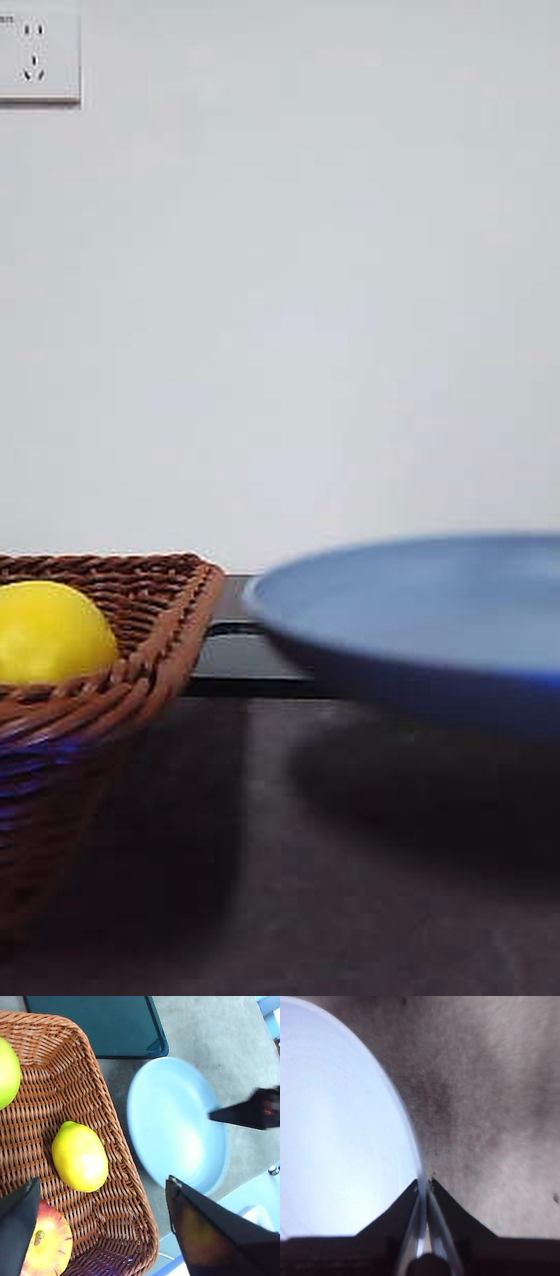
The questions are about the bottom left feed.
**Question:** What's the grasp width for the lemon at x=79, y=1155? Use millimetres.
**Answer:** 55 mm.

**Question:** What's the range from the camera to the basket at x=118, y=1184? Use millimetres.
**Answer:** 333 mm.

